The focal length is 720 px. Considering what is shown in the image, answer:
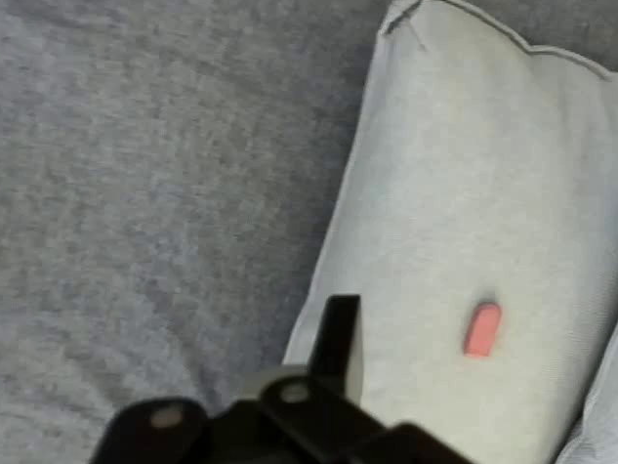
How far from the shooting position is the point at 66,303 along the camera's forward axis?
0.871 meters

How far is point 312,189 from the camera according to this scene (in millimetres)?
746

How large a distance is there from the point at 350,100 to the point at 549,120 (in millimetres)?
205

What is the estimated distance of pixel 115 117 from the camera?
750mm

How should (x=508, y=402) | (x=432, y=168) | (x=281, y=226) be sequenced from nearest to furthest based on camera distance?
(x=432, y=168)
(x=508, y=402)
(x=281, y=226)

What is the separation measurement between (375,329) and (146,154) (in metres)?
0.312

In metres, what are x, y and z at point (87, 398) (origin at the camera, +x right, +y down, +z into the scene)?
(-0.264, 0.202, 0.922)

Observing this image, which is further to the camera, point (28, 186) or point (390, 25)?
point (28, 186)

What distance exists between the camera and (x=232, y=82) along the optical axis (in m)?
0.704

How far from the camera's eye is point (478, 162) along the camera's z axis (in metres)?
0.553

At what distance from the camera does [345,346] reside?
0.132m

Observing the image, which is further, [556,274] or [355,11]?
[355,11]

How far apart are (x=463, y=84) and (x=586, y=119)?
12.4 centimetres

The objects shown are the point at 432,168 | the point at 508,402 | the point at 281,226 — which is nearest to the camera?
the point at 432,168

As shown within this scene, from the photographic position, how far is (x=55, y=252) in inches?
33.25

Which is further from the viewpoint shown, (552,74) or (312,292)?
(312,292)

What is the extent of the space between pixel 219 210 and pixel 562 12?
1.348ft

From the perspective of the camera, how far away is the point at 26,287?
2.836 ft

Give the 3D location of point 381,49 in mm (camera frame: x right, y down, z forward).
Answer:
(58, -146, 573)

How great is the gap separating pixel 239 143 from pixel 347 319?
23.89 inches

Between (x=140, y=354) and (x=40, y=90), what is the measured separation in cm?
32.3

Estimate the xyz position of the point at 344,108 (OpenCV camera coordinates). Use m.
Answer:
(0.035, -0.119, 0.697)

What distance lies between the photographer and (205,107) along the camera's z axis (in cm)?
72.3
